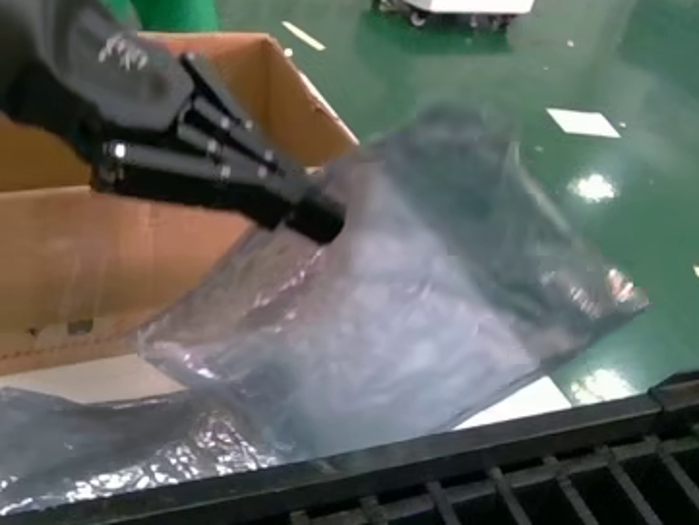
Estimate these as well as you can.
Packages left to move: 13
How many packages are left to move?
13 packages
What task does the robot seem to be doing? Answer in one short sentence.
It seems to be moving plastic bags into or out of a cardboard box.
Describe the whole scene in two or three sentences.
A black robotic gripper holds up a clear plastic bag, with an open cardboard box behind it and another shiny plastic package at the lower left. A black slatted or grid-like surface runs along the bottom right. The floor is a shiny green with a few pale marks or scraps on it, and part of a white object on wheels is visible at the top.
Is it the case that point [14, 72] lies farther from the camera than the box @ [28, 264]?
Nope
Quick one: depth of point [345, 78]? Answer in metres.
The camera sees point [345, 78] at a depth of 2.79 m.
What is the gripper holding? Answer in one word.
Bag
